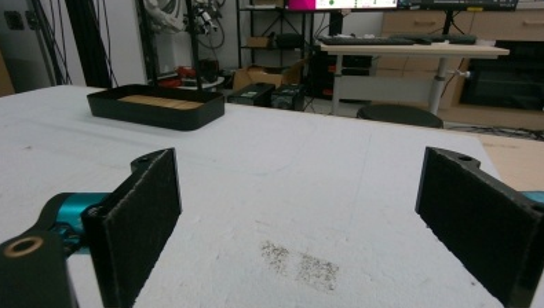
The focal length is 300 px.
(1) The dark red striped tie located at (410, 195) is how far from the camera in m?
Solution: dark red striped tie not visible
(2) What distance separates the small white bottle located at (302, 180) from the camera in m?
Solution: no small white bottle visible
